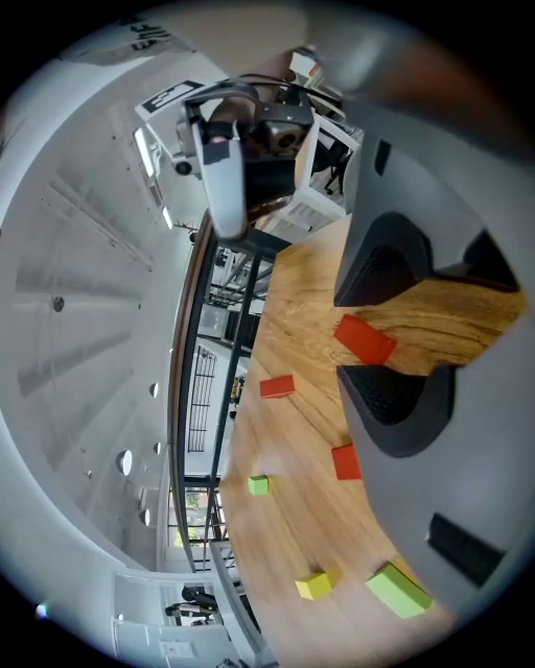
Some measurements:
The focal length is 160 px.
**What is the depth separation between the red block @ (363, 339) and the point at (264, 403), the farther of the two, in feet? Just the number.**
0.6

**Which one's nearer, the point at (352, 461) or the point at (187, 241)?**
point at (352, 461)

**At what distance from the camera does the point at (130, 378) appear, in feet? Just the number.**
13.2

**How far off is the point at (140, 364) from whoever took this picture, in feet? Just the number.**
14.2

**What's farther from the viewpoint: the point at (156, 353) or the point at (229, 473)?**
point at (156, 353)

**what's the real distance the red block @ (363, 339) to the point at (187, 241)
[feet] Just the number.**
20.5

